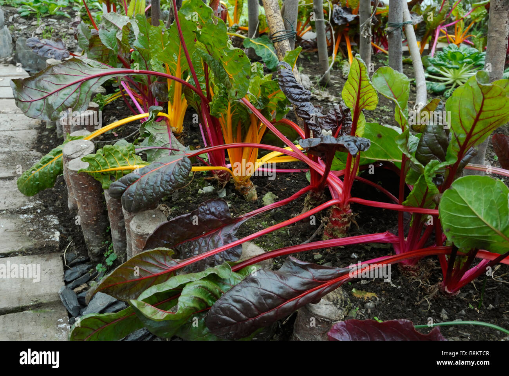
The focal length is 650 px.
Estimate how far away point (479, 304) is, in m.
1.134
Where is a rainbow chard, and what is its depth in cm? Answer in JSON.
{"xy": [200, 234], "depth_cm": 121.9}
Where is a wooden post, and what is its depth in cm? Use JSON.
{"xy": [89, 208], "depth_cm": 151.7}
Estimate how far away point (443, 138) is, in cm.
107.9
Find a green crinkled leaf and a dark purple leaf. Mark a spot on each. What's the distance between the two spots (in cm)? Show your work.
Green crinkled leaf: at (188, 299), depth ≈ 103.9 cm
Dark purple leaf: at (270, 297), depth ≈ 103.2 cm
Offset across the image ≈ 13.1 cm
Depth offset = 103.9 − 103.2 = 0.7 cm
Total distance = √(offset across the image² + depth offset²) = √(13.1² + 0.7²) = 13.1 cm
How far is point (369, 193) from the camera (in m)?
1.376
